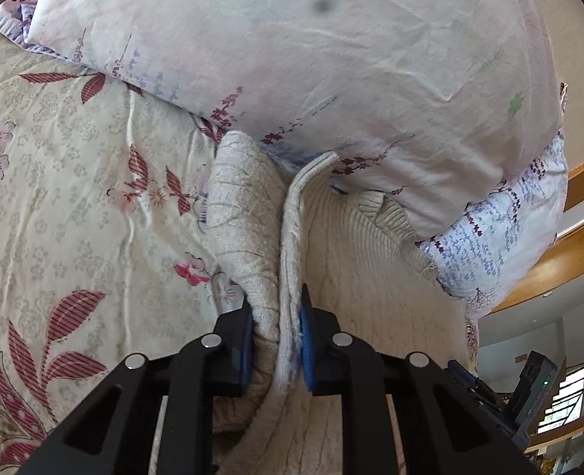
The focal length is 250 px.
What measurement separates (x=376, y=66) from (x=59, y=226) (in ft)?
0.576

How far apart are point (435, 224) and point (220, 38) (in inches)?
10.96

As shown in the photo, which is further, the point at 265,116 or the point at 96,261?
the point at 265,116

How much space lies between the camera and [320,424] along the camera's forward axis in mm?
122

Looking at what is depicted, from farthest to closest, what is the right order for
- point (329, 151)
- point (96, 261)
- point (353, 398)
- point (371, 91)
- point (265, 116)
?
point (329, 151) > point (265, 116) > point (371, 91) > point (96, 261) > point (353, 398)

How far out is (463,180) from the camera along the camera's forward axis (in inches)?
7.73

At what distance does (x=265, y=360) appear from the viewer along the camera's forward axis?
4.04 inches

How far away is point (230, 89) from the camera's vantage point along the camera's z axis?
0.118 meters

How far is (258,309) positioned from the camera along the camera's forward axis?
0.359 ft

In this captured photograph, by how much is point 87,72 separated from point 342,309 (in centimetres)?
24.5

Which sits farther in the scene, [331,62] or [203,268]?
[203,268]

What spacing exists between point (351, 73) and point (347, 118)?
3.0 cm

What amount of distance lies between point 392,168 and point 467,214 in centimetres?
22.3

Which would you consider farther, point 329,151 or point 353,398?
point 329,151

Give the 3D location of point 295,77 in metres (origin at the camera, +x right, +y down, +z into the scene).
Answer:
(0.003, -0.081, 0.111)

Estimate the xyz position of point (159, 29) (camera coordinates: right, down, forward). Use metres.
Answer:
(-0.065, -0.105, 0.082)

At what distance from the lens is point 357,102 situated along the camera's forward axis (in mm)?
124

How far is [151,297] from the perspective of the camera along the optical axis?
104 mm

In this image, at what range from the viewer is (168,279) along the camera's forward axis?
0.371 feet

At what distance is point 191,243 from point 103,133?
0.085 m

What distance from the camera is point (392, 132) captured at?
0.143 m

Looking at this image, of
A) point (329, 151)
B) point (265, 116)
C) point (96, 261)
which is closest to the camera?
point (96, 261)

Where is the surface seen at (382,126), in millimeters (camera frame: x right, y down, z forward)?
(56, -67, 139)
